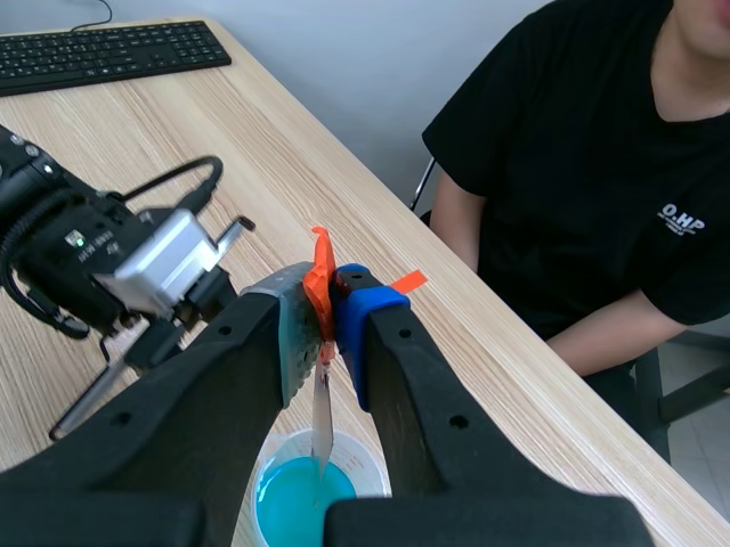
Question: is the camera less than 20 inches away from the spot at pixel (573, 354)
Reply YES or NO.
Answer: NO

Question: What's the distance between the spot at pixel (649, 158) and the spot at pixel (524, 71)? Answer in inches.
Answer: 7.0

Question: Out of the spot at pixel (39, 89) and the spot at pixel (649, 158), which is closer in?
Answer: spot at pixel (649, 158)

Question: Depth reading at the spot at pixel (601, 406)? Answer in inches.
Answer: 19.6

Question: For this image, determine the depth of the spot at pixel (511, 160). Answer in inches.
Answer: 23.7

Question: Is the spot at pixel (368, 152) farther from the camera than the spot at pixel (524, 71), or is it the other way around?
Answer: spot at pixel (368, 152)

